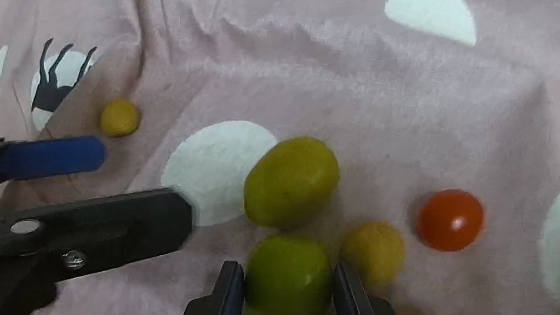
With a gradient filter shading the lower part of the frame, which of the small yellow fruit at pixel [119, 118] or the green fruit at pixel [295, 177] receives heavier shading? the green fruit
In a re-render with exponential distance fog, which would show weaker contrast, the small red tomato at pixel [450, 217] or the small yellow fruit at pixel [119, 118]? the small yellow fruit
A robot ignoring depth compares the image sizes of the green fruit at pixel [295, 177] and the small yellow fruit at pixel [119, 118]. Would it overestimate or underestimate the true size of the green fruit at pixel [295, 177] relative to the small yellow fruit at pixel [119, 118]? overestimate
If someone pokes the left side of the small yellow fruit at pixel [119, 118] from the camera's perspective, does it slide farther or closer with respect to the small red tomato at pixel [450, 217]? closer
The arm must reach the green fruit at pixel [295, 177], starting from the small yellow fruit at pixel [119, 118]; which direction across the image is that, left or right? right
